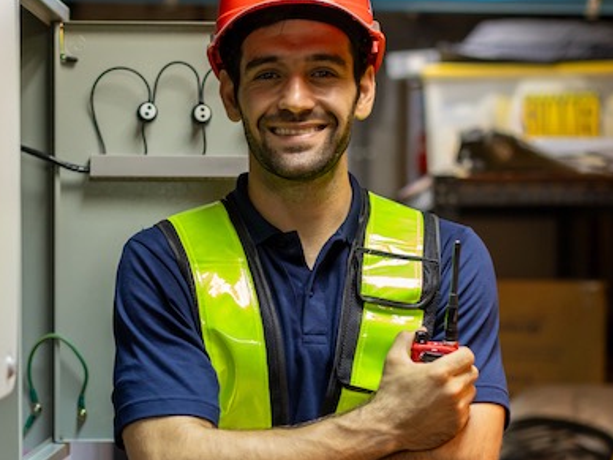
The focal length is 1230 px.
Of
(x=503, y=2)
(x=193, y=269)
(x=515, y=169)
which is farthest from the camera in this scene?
(x=503, y=2)

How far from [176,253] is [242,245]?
95 mm

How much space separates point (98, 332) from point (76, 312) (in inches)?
1.9

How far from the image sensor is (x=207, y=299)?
5.43 ft

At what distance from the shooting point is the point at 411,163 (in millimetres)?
4109

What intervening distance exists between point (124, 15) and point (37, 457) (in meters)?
3.10

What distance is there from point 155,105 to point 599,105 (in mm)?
1882

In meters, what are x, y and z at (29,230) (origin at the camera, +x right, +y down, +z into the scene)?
(-0.44, 0.00, 1.91)

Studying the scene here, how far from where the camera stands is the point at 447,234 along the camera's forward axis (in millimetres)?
1786

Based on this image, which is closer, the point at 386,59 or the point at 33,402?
the point at 33,402

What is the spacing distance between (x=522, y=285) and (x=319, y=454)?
2.05m

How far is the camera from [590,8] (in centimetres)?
377

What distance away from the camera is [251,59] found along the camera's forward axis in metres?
1.74

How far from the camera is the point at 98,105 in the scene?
194 centimetres

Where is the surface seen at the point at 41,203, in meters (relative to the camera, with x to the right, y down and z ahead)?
(-0.42, -0.04, 1.93)

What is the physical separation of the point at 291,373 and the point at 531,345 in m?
1.93

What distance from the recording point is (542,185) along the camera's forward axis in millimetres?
3097

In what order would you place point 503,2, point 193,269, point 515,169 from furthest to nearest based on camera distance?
point 503,2
point 515,169
point 193,269

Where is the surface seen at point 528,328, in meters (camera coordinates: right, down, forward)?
(0.62, 0.27, 3.48)

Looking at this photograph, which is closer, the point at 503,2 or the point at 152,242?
the point at 152,242

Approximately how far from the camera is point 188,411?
1561 mm

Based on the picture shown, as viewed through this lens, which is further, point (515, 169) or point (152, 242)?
point (515, 169)

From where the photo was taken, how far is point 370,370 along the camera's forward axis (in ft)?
5.38
